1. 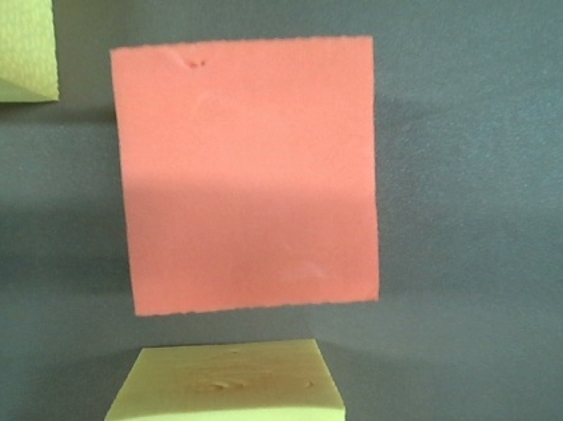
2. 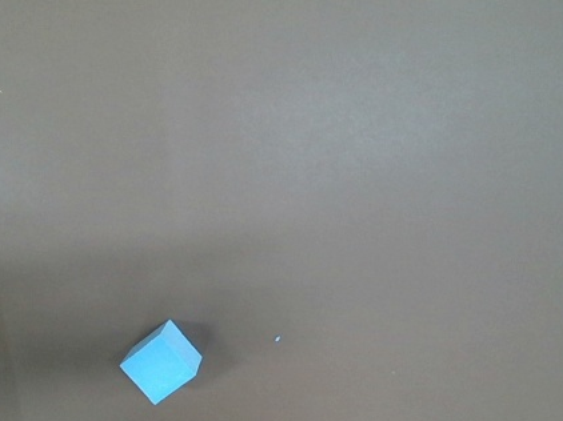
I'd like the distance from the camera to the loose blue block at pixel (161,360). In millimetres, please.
In this image, the depth of the loose blue block at pixel (161,360) is roughly 561 mm.
